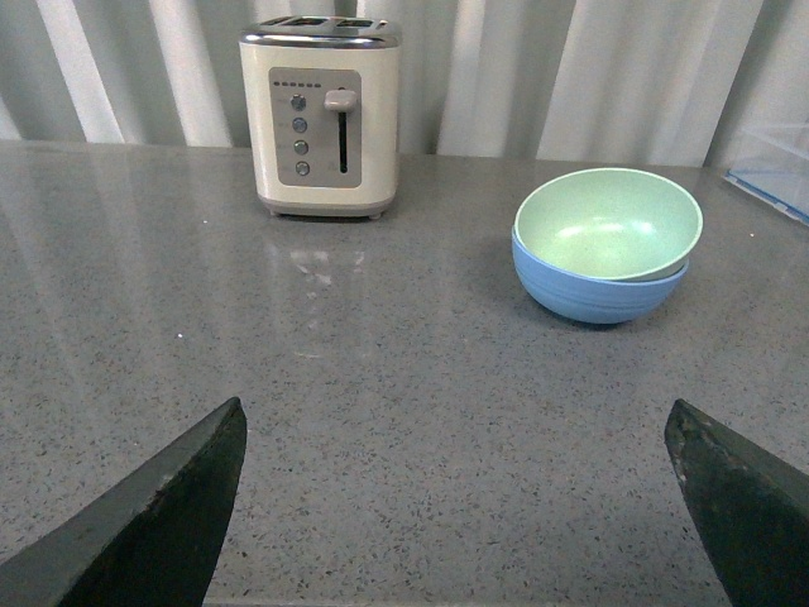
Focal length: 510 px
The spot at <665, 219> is 7.1 centimeters above the table.
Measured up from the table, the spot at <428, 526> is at 0.0 centimeters.
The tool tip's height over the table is 14.5 centimeters.
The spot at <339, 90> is 13.8 centimeters above the table.
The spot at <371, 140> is 9.2 centimeters above the table.
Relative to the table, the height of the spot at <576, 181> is 8.6 centimeters.
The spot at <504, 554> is 0.0 centimeters above the table.
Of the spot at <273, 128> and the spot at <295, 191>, the spot at <295, 191> is lower.
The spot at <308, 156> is 7.6 centimeters above the table.
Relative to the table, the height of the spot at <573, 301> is 3.2 centimeters.
